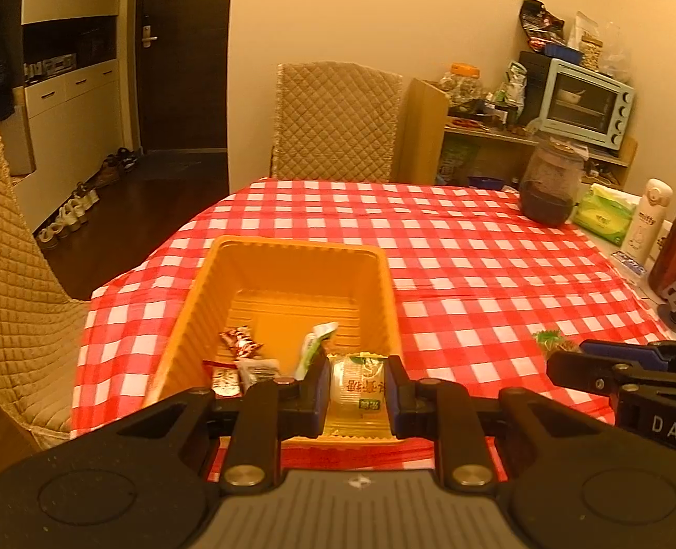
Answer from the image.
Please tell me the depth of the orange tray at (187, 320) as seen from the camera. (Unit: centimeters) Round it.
Roughly 35 centimeters
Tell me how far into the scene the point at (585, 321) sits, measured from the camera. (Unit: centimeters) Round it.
Roughly 49 centimeters
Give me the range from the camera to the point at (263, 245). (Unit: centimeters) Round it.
Roughly 47 centimeters
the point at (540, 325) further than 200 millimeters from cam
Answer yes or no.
Yes
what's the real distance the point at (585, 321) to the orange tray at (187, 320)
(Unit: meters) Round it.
Roughly 0.53 meters
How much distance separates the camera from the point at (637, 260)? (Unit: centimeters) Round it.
Roughly 63 centimeters
